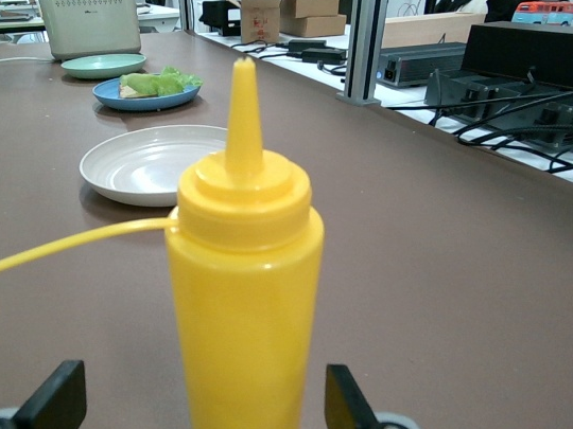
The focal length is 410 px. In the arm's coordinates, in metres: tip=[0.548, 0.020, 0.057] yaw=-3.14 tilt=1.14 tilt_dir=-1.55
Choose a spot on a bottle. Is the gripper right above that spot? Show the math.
Bottle: at (244, 318)
Going straight down, the gripper lands at: (209, 372)
Gap right in the picture ≈ 0.015 m
Gap up in the picture ≈ -0.026 m (measured parallel to the ground, though from here the point appears above the landing spot)
Picture right, in the arm's axes = (cos(yaw), sin(yaw)) = (cos(-3.14), sin(-3.14)) = (-1.000, -0.002)
Picture up, in the arm's axes = (-sin(yaw), cos(yaw)) = (0.002, -1.000)
Move = gap right × picture right + gap up × picture up = 0.015 × (-1.000, -0.002) + (-0.026) × (0.002, -1.000) = (-0.015, 0.026) m
Target = tip + move = (0.548, 0.020) + (-0.015, 0.026) = (0.533, 0.046) m
Length of the move = √((-0.015)² + 0.026²) = 0.030 m
Lined up (within 0.02 m)? 0.030 ≥ 0.02, so no
